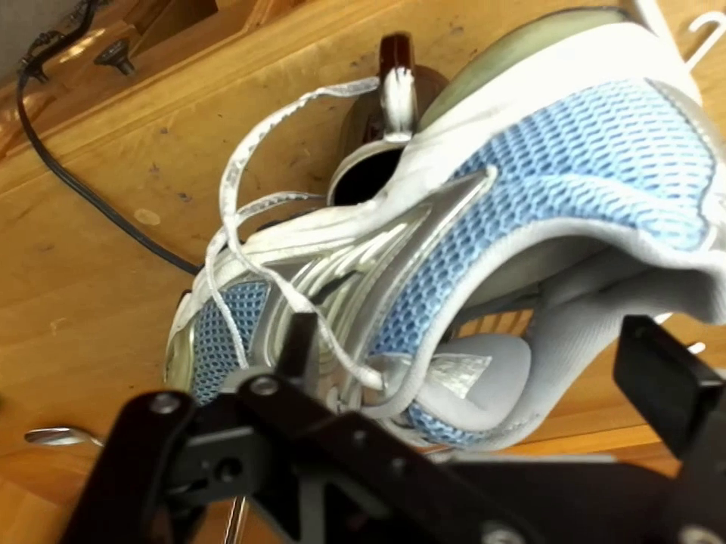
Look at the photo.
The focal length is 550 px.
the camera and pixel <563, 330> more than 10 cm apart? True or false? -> true
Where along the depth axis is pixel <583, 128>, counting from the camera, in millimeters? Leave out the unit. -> 162
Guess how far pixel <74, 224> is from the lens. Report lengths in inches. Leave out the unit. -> 16
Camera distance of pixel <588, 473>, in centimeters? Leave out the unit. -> 9
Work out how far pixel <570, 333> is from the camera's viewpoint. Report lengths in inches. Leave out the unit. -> 8
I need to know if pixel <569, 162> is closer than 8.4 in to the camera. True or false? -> true
